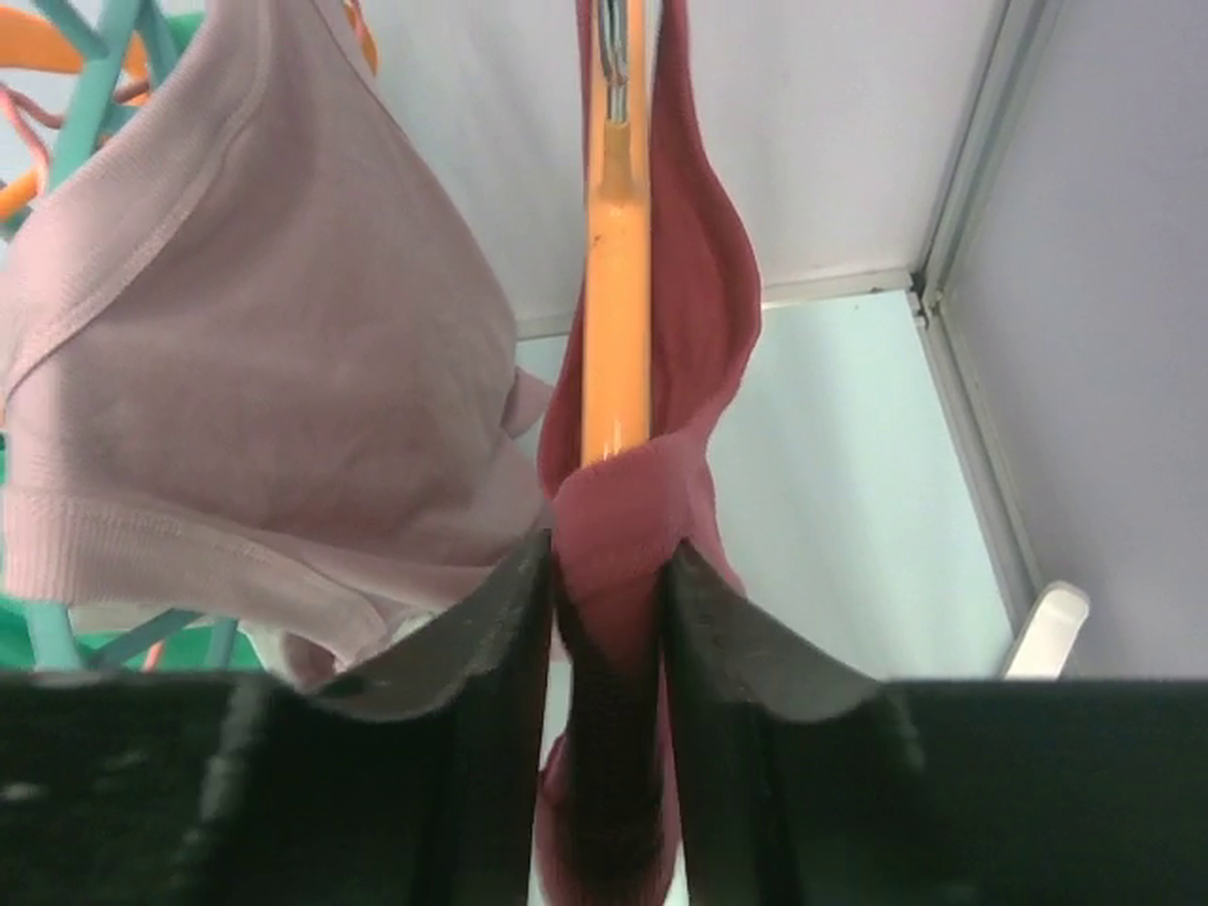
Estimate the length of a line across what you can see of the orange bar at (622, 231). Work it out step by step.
True span ≈ 1.1 cm
Opposite edges: (587, 231), (649, 232)
Span in the image = sqrt((649 - 587)^2 + (232 - 231)^2) = 62 px
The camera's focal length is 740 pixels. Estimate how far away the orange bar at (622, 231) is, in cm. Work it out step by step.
Distance = focal length * true span / span in the image = 740 * 1.1 / 62 = 13.1 cm
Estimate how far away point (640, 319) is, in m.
0.121
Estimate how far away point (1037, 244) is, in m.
0.514
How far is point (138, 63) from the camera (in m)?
0.194
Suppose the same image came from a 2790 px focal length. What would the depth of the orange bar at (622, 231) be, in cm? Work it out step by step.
Distance = focal length * true span / span in the image = 2790 * 1.1 / 62 = 49.5 cm
